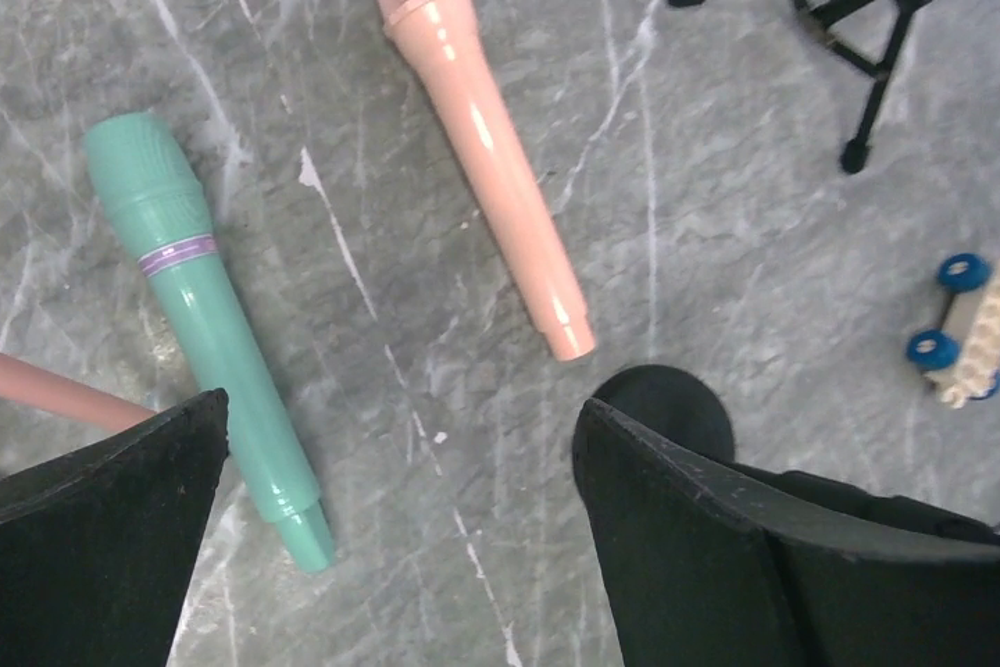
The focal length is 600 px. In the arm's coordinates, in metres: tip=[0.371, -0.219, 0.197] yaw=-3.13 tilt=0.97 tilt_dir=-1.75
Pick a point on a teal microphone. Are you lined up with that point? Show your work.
Teal microphone: pixel (146, 184)
Spot straight below the gripper: (323, 386)
Gap right in the picture ≈ -0.084 m
Gap up in the picture ≈ 0.090 m
Picture right, in the arm's axes = (cos(yaw), sin(yaw)) = (cos(-3.13), sin(-3.13)) = (-1.000, -0.012)
Picture up, in the arm's axes = (-sin(yaw), cos(yaw)) = (0.012, -1.000)
Move = gap right × picture right + gap up × picture up = -0.084 × (-1.000, -0.012) + 0.090 × (0.012, -1.000) = (0.085, -0.089) m
Goal = tip + move = (0.371, -0.219) + (0.085, -0.089) = (0.456, -0.308) m
Length of the move = √(0.085² + (-0.089)²) = 0.123 m
Lined up (within 0.02 m)? 0.123 ≥ 0.02, so no
